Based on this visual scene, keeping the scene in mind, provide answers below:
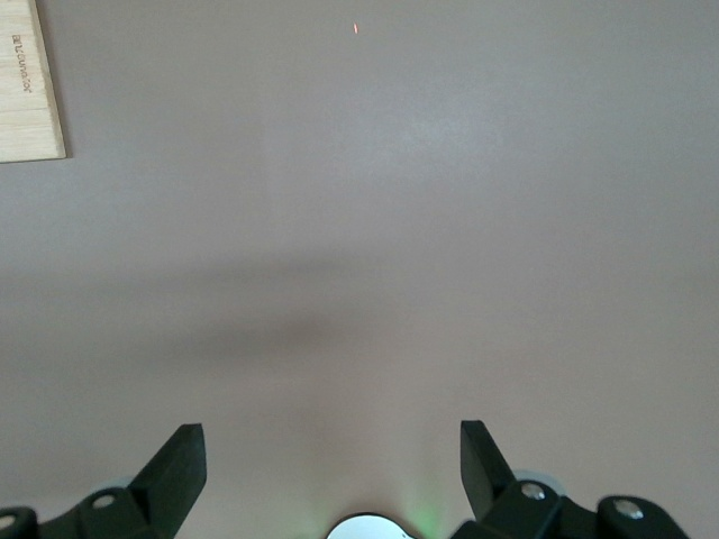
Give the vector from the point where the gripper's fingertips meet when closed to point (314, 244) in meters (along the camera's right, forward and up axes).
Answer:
(-0.058, 0.461, 0.099)

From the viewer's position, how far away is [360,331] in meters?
0.65

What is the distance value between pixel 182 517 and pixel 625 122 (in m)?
0.68

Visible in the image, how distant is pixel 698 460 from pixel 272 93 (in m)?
0.87

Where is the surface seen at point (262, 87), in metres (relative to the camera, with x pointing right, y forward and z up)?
(-0.134, 0.582, 0.248)

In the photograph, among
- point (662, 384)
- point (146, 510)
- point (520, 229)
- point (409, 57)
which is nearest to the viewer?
point (146, 510)

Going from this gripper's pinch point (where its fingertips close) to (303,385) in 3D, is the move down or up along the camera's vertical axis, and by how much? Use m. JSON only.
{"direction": "down", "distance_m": 0.116}

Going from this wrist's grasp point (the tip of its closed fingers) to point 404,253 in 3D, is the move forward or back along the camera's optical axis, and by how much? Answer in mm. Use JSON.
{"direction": "forward", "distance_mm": 464}

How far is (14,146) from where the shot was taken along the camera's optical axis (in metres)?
0.59

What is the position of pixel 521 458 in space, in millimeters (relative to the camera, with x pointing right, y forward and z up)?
(257, 694, -302)

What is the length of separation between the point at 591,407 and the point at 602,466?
0.361 ft

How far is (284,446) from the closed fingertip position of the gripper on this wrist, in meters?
0.58

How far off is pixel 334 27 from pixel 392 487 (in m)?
0.69

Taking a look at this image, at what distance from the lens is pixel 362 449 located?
0.69 m

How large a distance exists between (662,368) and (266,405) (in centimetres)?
61.4

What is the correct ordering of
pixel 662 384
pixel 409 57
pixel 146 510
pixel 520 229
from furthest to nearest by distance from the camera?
pixel 662 384
pixel 520 229
pixel 409 57
pixel 146 510

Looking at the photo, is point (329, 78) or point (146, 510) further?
point (329, 78)

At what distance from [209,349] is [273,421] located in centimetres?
15.1

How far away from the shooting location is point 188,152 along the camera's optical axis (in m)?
0.60

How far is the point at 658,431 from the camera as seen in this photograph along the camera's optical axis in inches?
26.99

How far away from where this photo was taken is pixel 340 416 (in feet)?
2.23

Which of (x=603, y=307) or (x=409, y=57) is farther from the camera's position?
(x=603, y=307)

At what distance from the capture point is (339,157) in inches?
23.63

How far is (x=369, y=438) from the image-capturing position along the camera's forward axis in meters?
0.69

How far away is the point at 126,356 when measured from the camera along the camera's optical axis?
0.66 m

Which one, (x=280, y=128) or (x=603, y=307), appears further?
(x=603, y=307)

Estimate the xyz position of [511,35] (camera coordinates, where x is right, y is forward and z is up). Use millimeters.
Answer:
(197, 569, 312)
